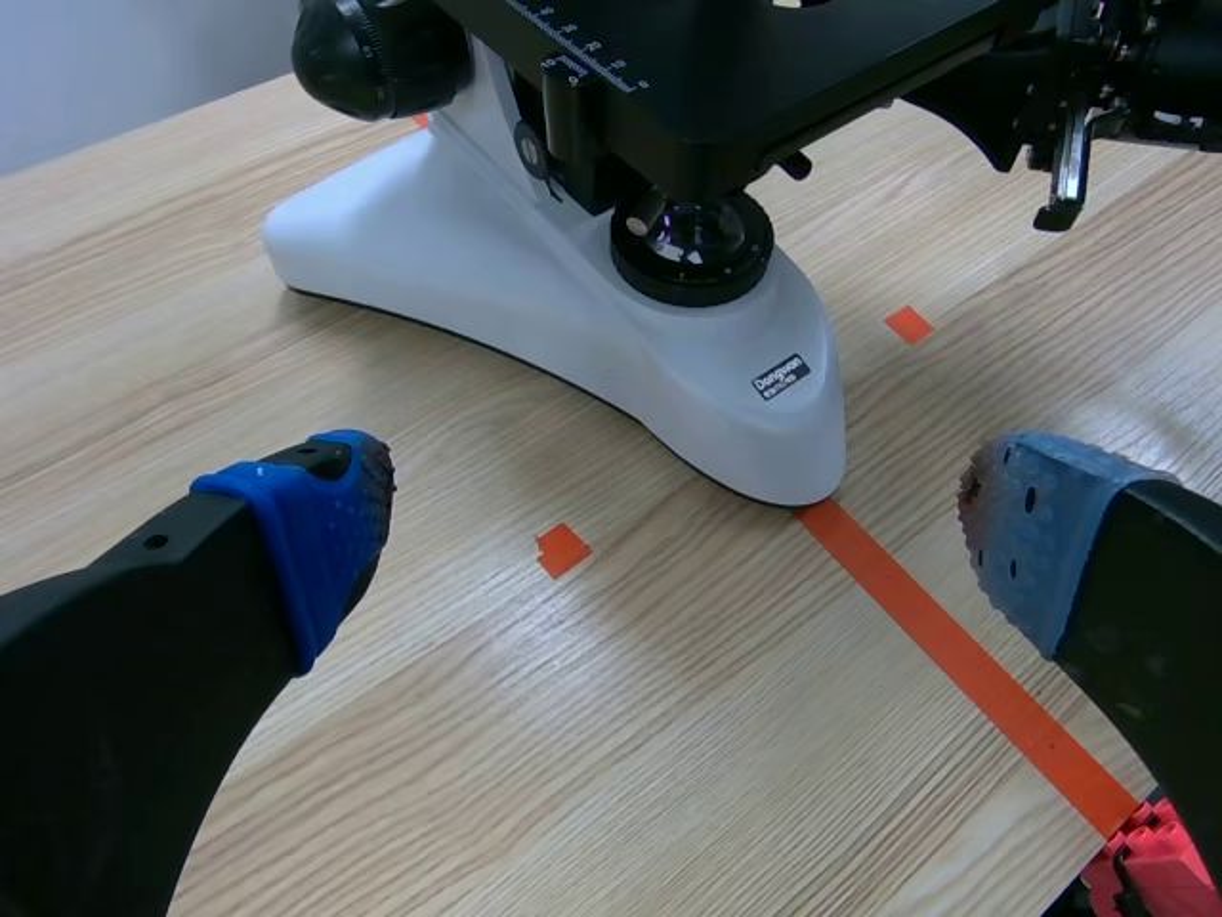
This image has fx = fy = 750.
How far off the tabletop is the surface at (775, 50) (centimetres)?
around 17.5 cm
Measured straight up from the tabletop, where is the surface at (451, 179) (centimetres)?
around 6.1 cm
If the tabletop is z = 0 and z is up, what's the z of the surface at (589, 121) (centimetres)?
around 16.2 cm
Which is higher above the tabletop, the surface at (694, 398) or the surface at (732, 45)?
the surface at (732, 45)
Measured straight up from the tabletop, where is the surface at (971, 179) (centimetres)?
around 0.0 cm
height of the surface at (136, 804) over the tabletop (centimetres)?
around 21.0 cm
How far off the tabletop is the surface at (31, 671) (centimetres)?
around 22.8 cm
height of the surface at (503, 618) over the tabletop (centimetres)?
around 0.0 cm
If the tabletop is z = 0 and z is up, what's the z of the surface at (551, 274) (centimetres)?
around 6.1 cm
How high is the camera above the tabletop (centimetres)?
around 28.8 cm
